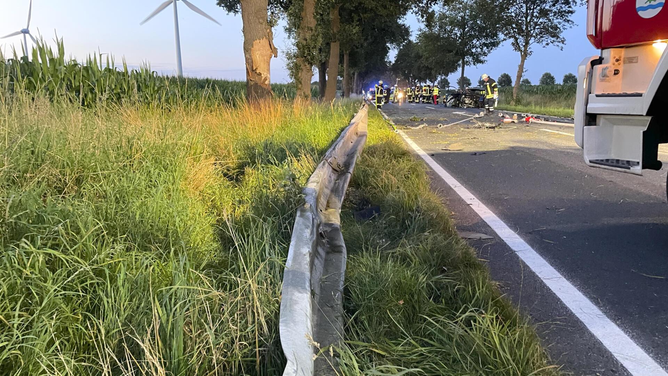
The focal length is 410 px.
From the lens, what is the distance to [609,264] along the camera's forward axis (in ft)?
9.65

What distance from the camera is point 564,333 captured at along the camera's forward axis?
216cm

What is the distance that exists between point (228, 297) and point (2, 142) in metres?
2.20

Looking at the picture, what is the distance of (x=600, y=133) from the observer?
3.45 metres

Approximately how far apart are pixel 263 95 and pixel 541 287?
7.85 m

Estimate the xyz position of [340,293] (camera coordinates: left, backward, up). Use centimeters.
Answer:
(-3, -207, -53)

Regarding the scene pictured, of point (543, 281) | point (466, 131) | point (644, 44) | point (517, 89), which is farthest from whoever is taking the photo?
point (517, 89)

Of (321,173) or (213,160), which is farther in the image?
(213,160)

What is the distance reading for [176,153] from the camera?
3.85 m

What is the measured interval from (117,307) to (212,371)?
1.67ft

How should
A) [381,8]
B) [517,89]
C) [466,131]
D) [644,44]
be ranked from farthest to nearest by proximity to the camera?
[517,89]
[381,8]
[466,131]
[644,44]

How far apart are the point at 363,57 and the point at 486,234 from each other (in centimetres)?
3484

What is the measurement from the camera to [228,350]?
1.67 m

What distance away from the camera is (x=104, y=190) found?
2.83m

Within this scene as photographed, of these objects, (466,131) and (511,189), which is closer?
(511,189)

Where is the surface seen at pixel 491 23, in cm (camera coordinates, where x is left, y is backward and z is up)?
(-1172, -3080, 1224)

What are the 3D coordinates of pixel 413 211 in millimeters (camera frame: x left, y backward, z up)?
(-702, -3629, -207)

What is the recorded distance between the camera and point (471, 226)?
3.81 metres

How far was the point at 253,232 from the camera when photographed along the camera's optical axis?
247cm

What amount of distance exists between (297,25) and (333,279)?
19.9 metres

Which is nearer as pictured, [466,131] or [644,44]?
[644,44]

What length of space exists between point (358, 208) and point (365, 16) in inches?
719

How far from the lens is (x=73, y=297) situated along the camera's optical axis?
176 cm
